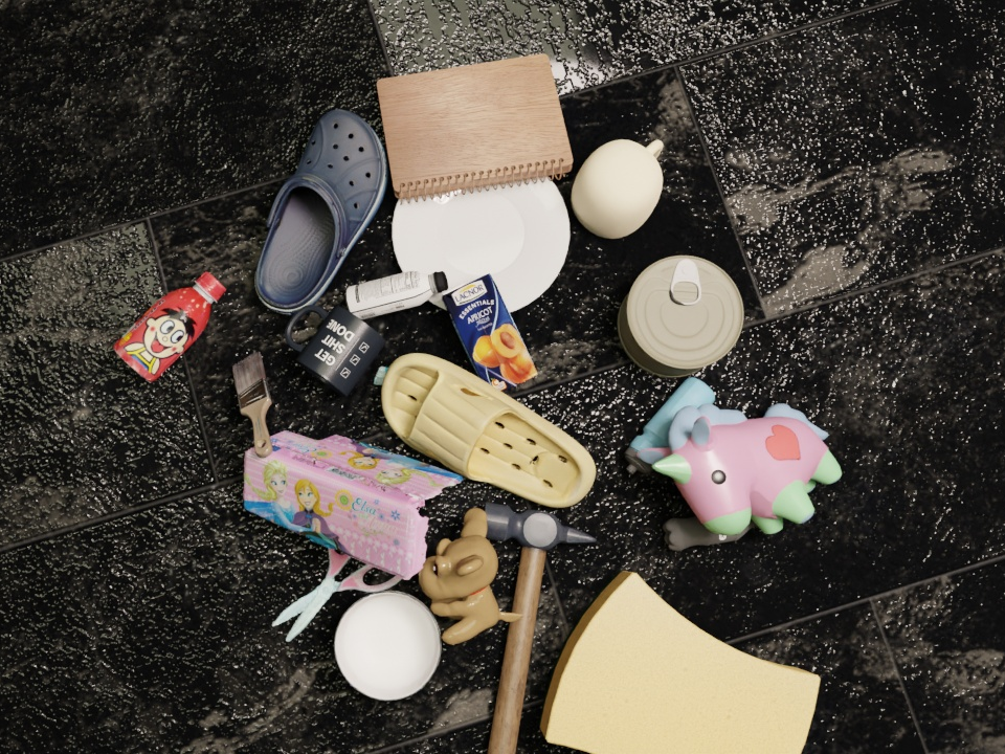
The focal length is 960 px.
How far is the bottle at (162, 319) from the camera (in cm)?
110.2
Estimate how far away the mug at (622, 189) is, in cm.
110.1
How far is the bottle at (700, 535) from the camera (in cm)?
106.8
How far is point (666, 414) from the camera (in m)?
1.06
